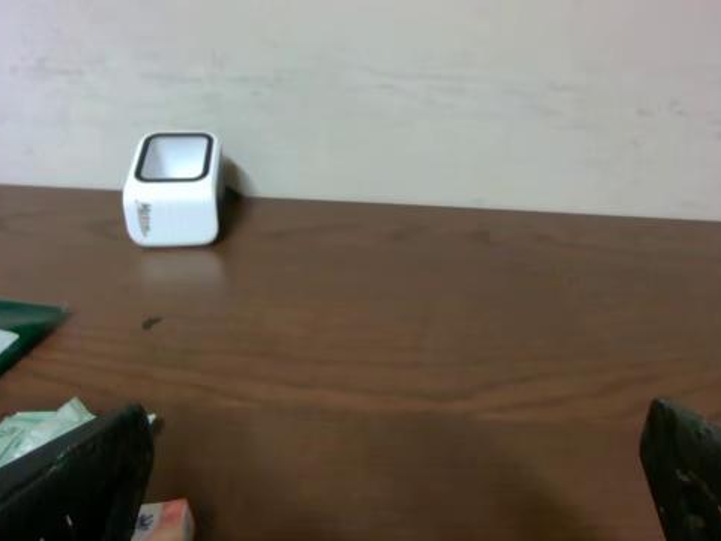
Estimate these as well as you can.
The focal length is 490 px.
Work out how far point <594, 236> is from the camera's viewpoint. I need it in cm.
Close to 55.5 cm.

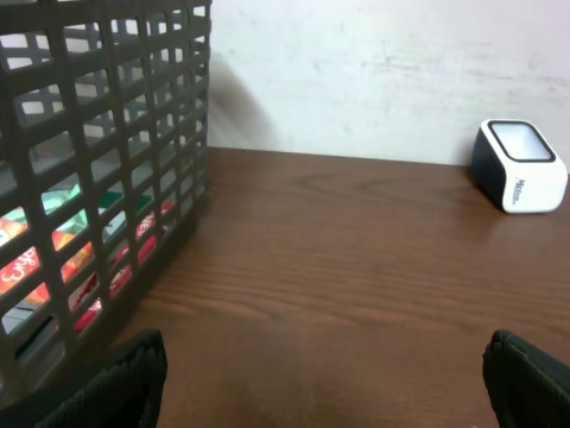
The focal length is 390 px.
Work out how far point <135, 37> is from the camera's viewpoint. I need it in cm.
Close to 26.1 cm.

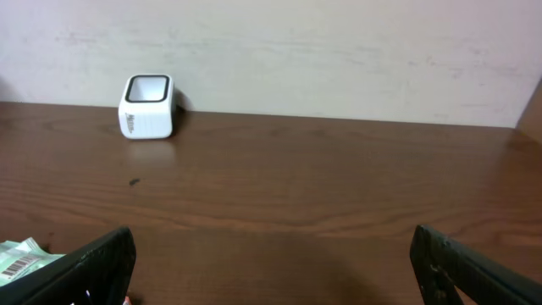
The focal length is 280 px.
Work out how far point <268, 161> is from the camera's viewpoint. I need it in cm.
Close to 44.8 cm.

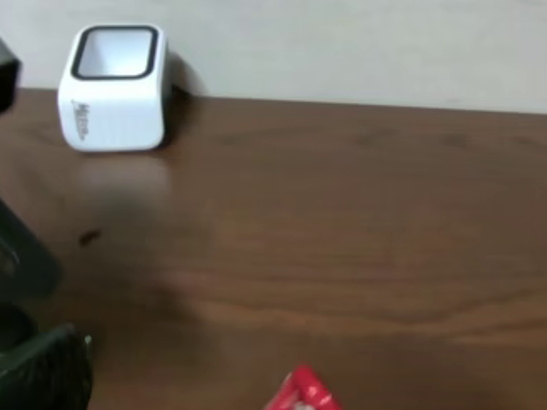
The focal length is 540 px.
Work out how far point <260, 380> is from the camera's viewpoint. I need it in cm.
Close to 30.2 cm.

